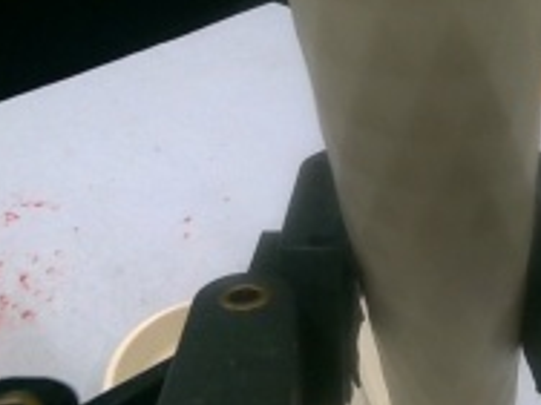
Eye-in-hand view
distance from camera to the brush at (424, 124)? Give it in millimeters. 60
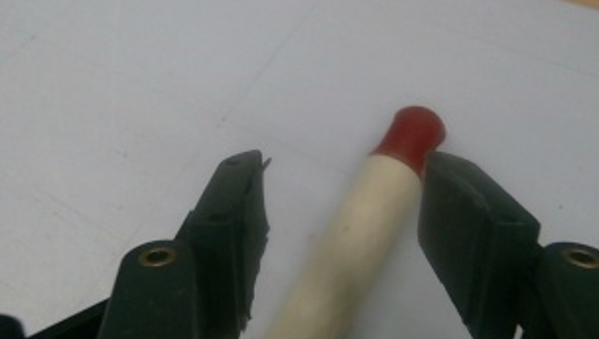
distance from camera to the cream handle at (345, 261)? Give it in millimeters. 135
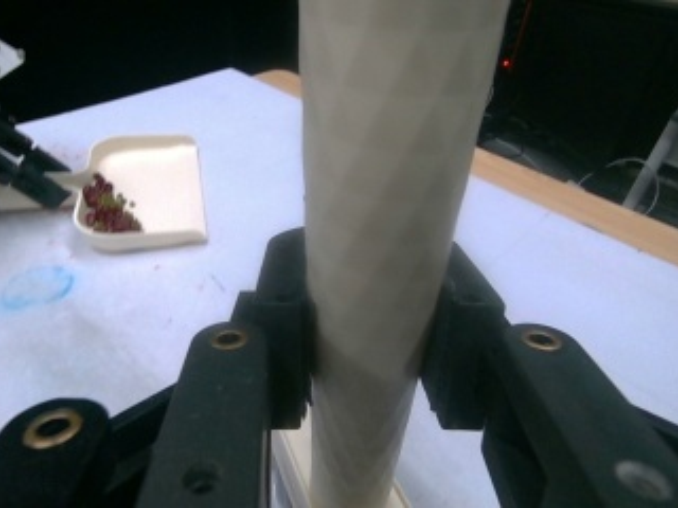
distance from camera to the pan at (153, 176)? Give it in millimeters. 453
